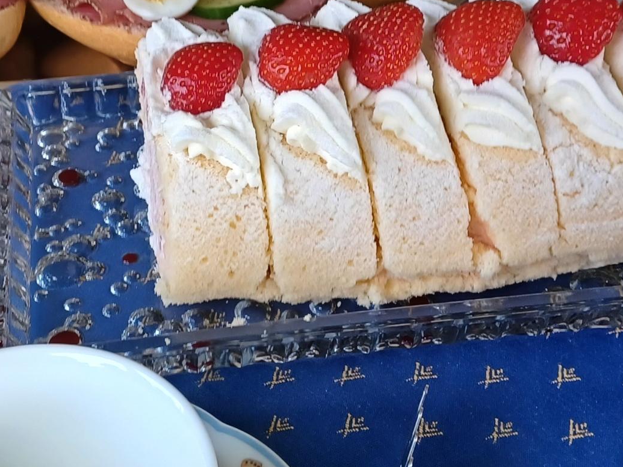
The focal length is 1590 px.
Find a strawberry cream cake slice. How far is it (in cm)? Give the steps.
Position in the image: (403, 149)
Edge pixels: (369, 9), (437, 289)
Size in pixels = √((437 - 369)² + (289 - 9)²) = 288 px
Physical size ≈ 9.0 cm
Depth = focal length × physical size / size in pixels = 1590 × 9.0 / 288 = 49.7 cm
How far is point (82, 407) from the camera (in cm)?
40.8
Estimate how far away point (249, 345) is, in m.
0.477
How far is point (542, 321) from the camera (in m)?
0.489
